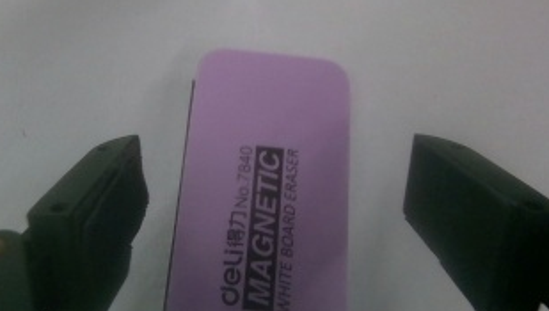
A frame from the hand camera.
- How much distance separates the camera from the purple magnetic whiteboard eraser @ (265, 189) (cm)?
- approx. 12 cm
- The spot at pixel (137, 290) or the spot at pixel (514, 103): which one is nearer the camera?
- the spot at pixel (137, 290)
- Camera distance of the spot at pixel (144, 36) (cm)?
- approx. 15 cm
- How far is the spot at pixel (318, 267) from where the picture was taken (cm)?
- approx. 11 cm
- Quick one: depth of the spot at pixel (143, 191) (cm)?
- approx. 10 cm
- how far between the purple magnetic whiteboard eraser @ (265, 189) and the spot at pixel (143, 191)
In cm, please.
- approx. 4 cm
